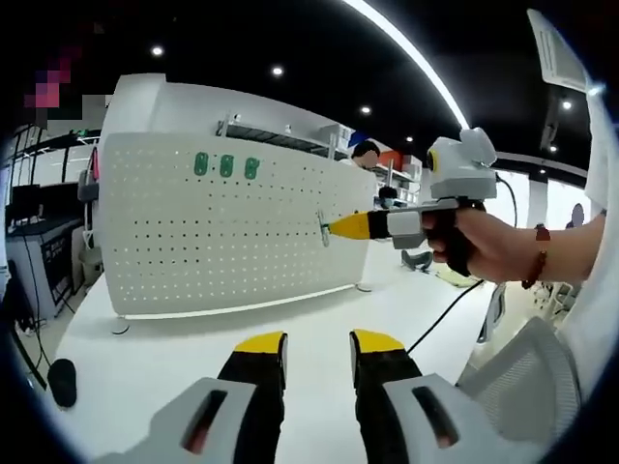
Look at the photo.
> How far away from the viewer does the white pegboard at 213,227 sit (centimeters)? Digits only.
36.6
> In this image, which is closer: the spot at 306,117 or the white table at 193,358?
white table at 193,358
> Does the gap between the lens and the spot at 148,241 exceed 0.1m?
Yes
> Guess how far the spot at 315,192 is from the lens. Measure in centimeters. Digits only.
49.0
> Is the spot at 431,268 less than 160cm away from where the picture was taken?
Yes
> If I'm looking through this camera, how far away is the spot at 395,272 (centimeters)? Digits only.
83.3
